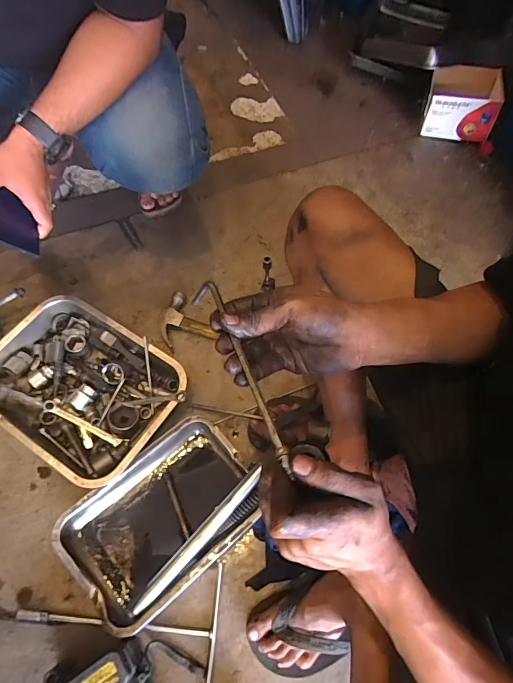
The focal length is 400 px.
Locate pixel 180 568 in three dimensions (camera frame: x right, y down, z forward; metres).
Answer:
(-0.121, 0.364, 0.624)

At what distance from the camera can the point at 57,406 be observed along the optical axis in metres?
0.756

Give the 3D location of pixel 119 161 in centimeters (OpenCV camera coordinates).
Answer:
(-23.2, -30.6, 69.4)

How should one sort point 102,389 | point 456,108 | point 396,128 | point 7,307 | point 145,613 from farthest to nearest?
1. point 396,128
2. point 456,108
3. point 7,307
4. point 102,389
5. point 145,613

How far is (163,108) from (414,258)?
48.9cm

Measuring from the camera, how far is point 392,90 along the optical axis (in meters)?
1.314

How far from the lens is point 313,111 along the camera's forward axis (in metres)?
1.289

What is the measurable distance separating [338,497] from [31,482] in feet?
2.198

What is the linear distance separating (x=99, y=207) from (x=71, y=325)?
1.285 ft

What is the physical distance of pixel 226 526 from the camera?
649mm

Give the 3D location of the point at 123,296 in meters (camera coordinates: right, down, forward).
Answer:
(-0.302, -0.101, 0.922)

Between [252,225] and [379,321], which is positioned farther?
[252,225]

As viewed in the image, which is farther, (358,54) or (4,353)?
(358,54)

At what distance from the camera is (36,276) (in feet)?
3.169

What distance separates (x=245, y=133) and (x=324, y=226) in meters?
0.860

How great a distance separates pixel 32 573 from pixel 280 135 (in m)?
1.227

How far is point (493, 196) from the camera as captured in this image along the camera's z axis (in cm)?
103.6

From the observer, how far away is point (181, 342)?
85.4 centimetres

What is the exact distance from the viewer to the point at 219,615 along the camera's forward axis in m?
0.627

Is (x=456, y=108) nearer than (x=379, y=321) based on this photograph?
No

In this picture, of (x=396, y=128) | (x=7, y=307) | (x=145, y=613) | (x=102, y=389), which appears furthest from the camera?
(x=396, y=128)

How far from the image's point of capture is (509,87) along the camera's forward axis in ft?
3.599

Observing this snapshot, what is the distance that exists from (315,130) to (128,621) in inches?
50.72
